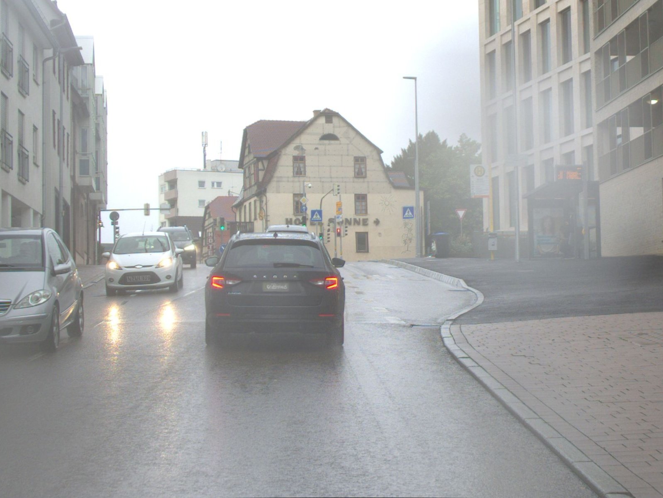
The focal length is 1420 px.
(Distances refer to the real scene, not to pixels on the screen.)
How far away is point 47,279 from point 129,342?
4.59 feet

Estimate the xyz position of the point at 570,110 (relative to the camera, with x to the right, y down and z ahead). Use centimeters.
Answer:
(1262, -725, 7491)

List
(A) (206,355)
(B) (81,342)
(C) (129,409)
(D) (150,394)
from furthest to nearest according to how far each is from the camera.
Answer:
1. (B) (81,342)
2. (A) (206,355)
3. (D) (150,394)
4. (C) (129,409)

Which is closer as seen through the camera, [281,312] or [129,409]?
[129,409]

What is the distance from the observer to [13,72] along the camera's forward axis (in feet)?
134

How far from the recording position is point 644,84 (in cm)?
5137

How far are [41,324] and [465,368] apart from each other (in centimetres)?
576

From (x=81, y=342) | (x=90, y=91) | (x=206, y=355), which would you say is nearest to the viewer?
(x=206, y=355)

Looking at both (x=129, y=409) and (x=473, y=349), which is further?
(x=473, y=349)

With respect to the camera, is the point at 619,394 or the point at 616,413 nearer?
the point at 616,413

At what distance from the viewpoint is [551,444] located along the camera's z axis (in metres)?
10.2

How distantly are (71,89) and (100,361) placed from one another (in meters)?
39.3

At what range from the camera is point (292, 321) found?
17.0 metres

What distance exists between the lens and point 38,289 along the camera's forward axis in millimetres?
18192

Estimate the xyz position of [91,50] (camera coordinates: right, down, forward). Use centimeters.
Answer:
(-978, -802, 5791)

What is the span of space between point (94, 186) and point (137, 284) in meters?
33.3

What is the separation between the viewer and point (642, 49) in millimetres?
56815

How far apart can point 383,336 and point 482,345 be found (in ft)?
7.75

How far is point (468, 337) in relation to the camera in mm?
19541

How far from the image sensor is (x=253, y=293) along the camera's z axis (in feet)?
56.0

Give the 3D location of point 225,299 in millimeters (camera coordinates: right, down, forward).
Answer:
(-1271, 594, 17015)

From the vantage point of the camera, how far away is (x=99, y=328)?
2113 centimetres

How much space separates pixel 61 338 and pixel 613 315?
8.82 metres
